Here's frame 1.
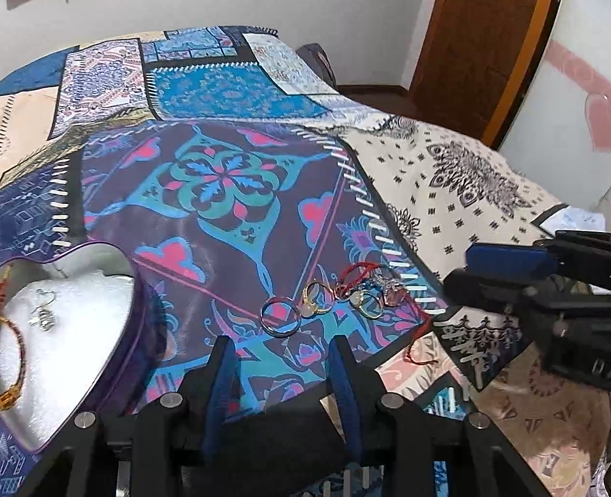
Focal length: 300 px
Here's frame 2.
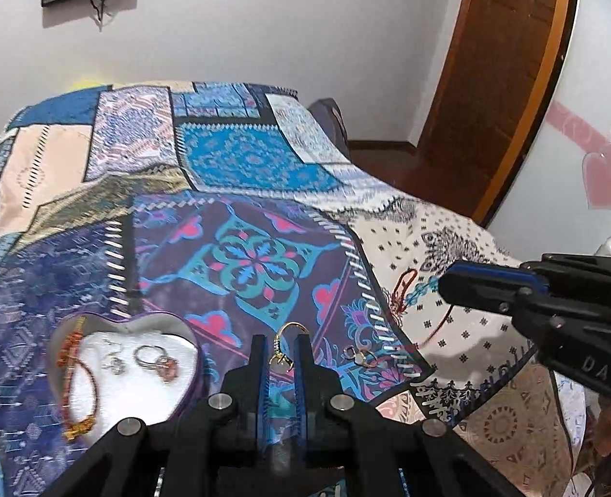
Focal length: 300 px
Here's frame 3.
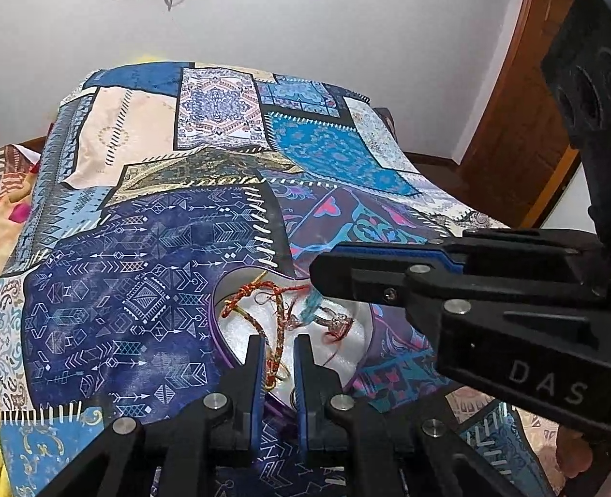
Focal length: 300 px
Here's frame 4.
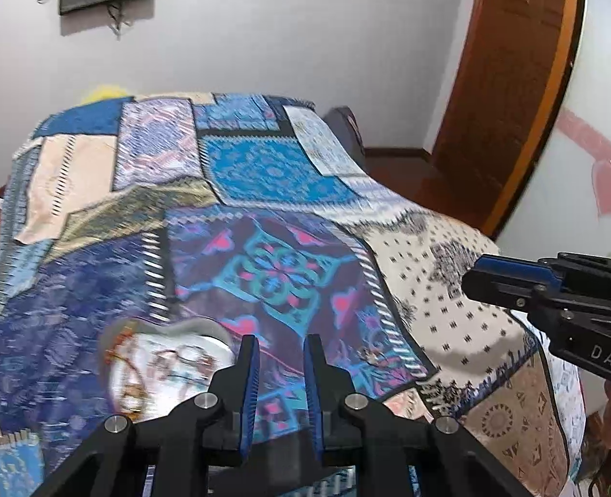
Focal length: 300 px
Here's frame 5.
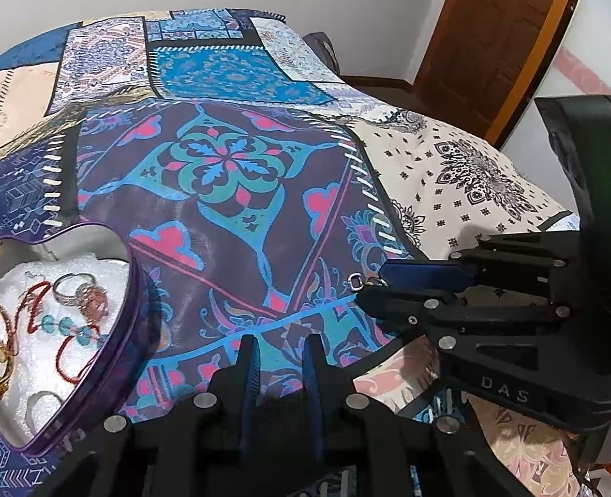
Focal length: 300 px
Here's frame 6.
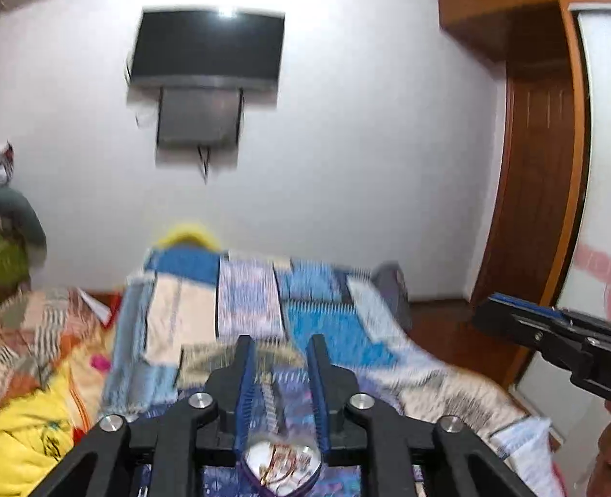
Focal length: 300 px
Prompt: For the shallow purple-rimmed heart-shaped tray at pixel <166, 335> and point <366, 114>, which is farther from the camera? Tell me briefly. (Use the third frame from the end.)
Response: Point <366, 114> is further away.

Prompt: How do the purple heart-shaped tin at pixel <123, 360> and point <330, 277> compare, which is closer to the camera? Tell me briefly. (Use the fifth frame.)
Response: the purple heart-shaped tin at pixel <123, 360>

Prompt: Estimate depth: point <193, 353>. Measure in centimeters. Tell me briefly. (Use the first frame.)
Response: 12.7 centimeters.

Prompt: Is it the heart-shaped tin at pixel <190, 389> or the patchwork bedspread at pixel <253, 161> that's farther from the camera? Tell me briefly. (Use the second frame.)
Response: My answer is the patchwork bedspread.

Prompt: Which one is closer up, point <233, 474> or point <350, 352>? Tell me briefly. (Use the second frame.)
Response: Point <233, 474> is nearer the lens.

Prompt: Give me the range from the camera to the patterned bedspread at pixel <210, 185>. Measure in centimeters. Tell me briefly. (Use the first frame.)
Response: Its depth is about 17.0 centimeters.

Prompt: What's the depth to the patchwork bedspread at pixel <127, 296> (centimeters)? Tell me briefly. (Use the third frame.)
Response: Roughly 16.8 centimeters from the viewpoint.

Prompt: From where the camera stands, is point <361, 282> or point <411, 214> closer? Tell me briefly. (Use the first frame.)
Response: Going with point <361, 282>.

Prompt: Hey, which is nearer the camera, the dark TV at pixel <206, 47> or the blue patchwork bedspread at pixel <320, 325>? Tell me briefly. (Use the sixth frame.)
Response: The blue patchwork bedspread, by the look of it.

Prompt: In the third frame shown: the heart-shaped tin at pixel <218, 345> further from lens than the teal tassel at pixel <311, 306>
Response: no

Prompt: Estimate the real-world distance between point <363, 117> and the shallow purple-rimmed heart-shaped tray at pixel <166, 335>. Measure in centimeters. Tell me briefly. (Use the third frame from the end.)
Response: Around 182.6 centimeters.

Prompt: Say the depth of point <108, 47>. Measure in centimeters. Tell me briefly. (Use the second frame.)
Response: That's 81.7 centimeters.

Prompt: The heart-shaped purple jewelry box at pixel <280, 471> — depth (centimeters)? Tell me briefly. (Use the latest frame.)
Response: Looks like 27.7 centimeters.

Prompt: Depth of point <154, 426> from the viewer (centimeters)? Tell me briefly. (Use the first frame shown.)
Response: It's about 5.8 centimeters away.

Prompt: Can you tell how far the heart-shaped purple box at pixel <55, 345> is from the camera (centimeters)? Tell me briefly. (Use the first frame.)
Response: Approximately 8.9 centimeters.

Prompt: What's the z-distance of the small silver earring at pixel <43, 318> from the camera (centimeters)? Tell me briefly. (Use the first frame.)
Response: Close to 9.5 centimeters.

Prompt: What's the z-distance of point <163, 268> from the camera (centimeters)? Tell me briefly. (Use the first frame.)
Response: It's roughly 14.5 centimeters from the lens.

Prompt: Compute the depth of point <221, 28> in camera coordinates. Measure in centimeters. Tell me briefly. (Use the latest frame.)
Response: Depth: 112.0 centimeters.

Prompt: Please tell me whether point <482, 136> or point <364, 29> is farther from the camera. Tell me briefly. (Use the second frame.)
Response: Point <482, 136> is the more distant one.

